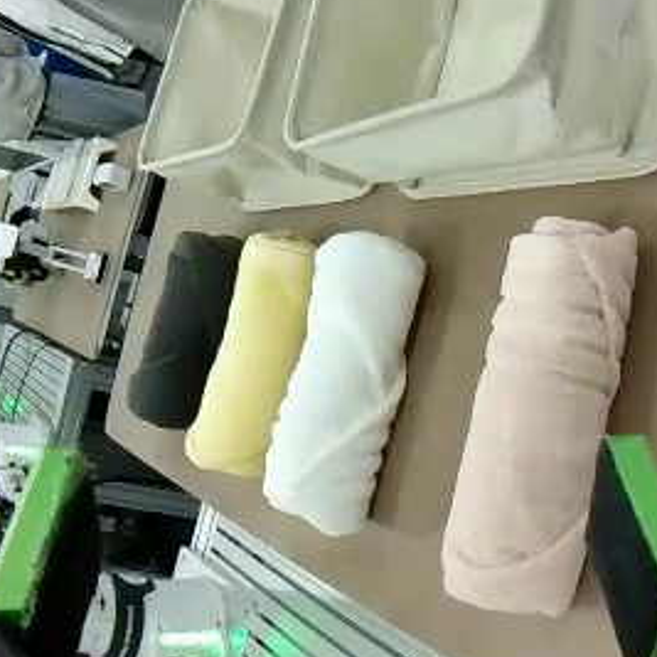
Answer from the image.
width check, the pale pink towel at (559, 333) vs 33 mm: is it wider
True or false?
True.

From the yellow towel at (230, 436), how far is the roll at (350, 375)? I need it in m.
~0.184 m

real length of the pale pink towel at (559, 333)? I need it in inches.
Around 8.2 in, longest side.

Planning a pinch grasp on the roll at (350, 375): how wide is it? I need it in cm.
Probably around 7.8 cm.

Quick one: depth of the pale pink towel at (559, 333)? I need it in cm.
I'd say 46.0 cm.

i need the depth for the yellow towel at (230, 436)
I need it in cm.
About 74.7 cm from the camera.

